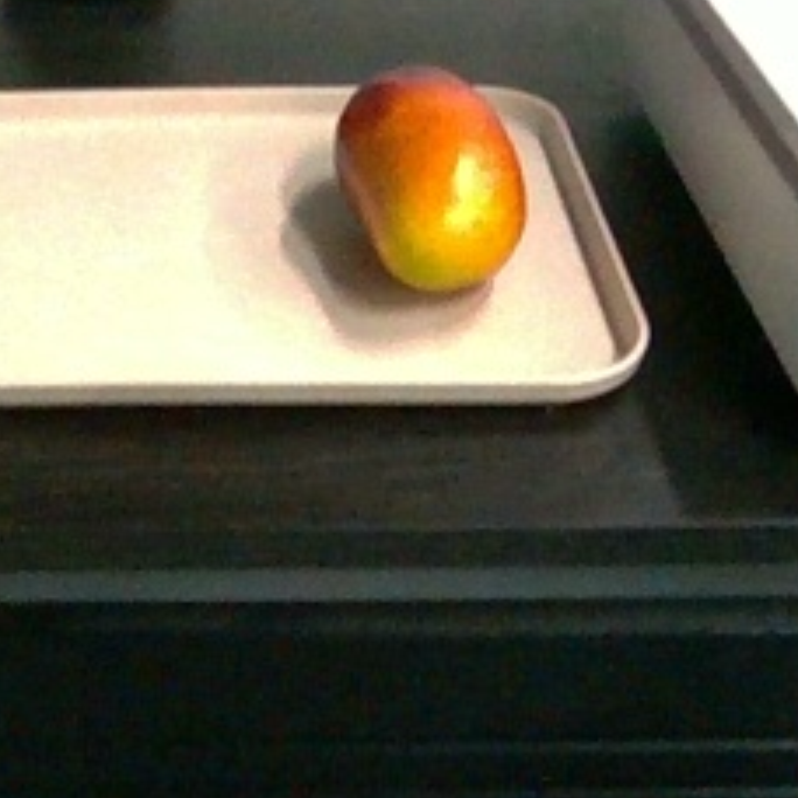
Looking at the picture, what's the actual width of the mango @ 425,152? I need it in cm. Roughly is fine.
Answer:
Somewhere near 6 cm.
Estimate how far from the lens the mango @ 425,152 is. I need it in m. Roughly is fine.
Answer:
It's about 0.47 m away.
